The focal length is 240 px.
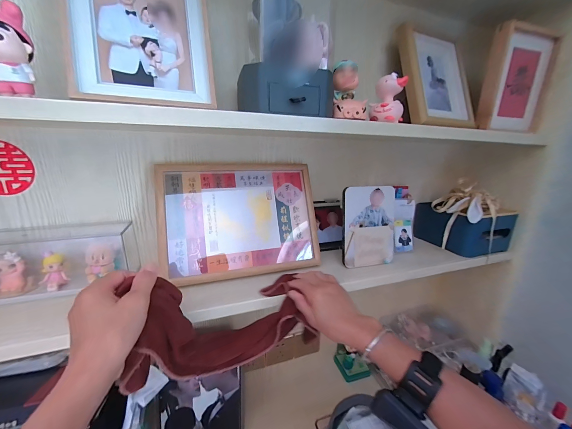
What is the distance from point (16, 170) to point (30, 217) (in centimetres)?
8.3

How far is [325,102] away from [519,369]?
67.3 cm

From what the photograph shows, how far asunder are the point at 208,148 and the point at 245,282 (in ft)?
0.927

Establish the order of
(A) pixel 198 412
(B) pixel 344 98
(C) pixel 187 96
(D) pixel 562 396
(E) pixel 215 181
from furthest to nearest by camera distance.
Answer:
(D) pixel 562 396, (A) pixel 198 412, (E) pixel 215 181, (B) pixel 344 98, (C) pixel 187 96

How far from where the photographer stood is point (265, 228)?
518mm

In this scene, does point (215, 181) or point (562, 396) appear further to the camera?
point (562, 396)

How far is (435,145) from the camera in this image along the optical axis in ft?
2.737

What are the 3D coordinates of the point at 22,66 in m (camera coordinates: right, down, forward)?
(-0.310, -0.174, 0.285)

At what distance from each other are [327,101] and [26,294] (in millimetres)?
597

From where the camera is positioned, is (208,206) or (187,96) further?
(208,206)

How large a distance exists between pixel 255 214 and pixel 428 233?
1.624ft

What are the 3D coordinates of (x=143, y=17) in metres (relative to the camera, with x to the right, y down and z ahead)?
(-0.209, -0.290, 0.355)

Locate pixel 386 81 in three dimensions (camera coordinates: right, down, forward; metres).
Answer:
(0.177, -0.234, 0.426)

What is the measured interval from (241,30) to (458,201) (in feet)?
2.033

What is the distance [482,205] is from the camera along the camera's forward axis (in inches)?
23.38

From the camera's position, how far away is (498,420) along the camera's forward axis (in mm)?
264

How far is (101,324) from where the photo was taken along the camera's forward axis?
0.762 ft

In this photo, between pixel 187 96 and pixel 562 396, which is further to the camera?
pixel 562 396

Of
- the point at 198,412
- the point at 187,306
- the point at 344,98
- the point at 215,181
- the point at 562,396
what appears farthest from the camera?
the point at 562,396

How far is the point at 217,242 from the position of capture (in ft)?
1.584

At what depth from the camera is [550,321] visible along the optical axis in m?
0.625

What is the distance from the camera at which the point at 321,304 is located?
376 millimetres

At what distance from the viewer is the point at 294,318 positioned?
413 millimetres
